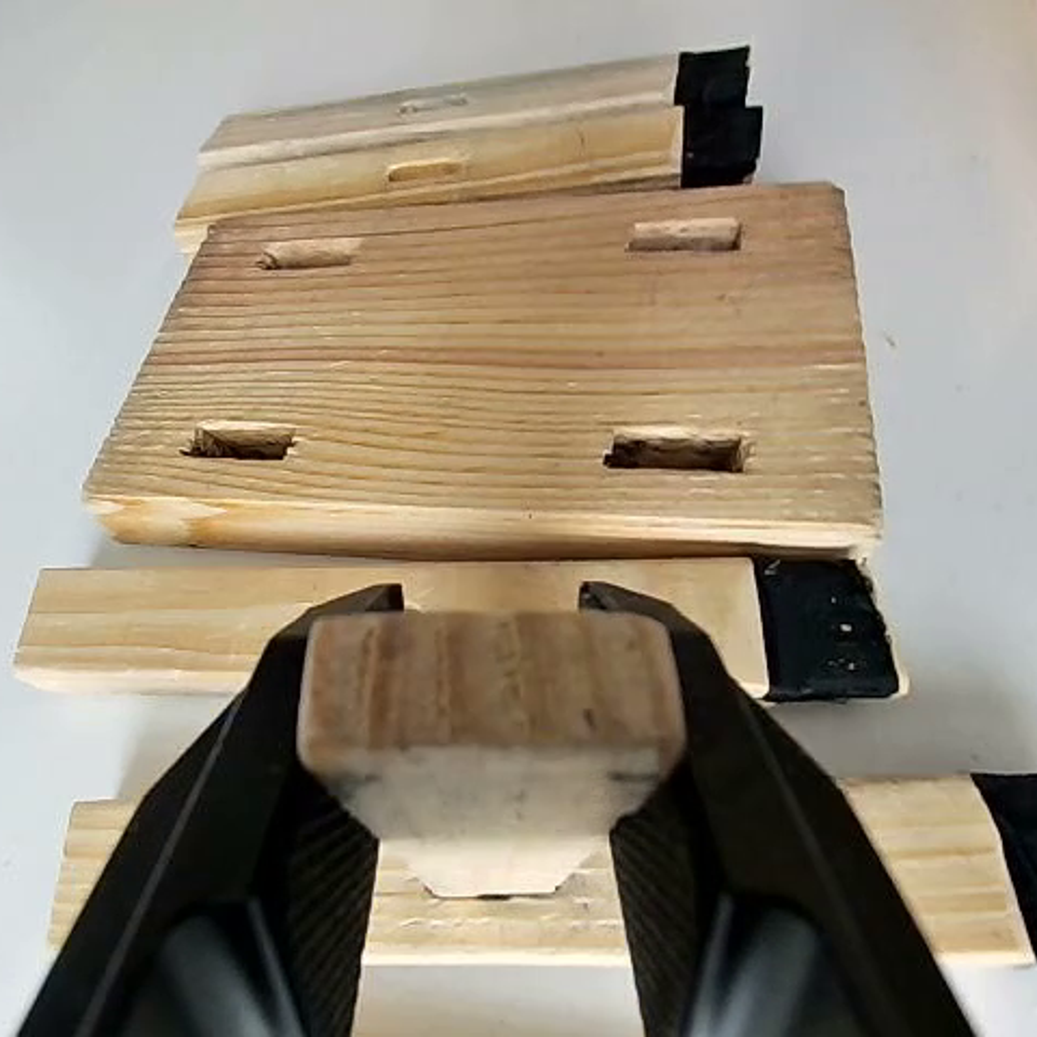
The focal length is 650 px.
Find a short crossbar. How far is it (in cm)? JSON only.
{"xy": [491, 688], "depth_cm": 6.0}
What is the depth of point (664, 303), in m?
0.197
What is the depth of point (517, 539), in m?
0.172
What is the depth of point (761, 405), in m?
0.175
